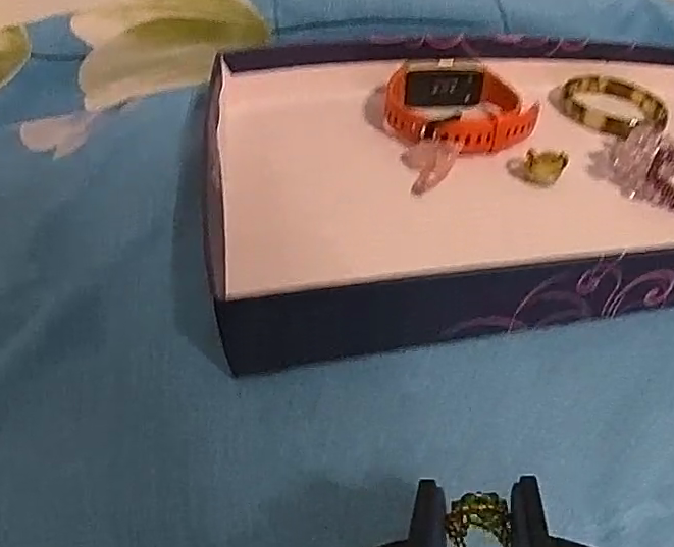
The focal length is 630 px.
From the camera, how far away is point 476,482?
15.6 centimetres

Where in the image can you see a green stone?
(475,544)

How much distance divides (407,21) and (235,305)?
0.273 metres

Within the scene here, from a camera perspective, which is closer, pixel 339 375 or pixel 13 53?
pixel 339 375

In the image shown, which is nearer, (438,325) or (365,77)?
(438,325)

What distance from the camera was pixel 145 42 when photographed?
0.357 metres

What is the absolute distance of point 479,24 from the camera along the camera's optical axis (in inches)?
14.78

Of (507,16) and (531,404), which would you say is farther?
(507,16)

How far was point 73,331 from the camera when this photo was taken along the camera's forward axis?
0.201m

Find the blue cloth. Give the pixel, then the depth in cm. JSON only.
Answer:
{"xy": [60, 498], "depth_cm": 15.4}

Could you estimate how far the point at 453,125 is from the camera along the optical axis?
264mm

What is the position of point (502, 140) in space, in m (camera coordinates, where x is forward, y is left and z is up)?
(0.274, -0.073, 0.062)

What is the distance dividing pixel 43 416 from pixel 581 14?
391 mm

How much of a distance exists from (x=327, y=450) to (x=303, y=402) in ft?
0.059

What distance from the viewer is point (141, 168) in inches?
10.76

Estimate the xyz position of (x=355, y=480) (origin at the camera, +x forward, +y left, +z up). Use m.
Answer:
(0.159, -0.004, -0.054)

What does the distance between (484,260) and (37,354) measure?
161mm

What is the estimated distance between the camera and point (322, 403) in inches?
7.03

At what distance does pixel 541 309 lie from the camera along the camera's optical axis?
0.190 meters
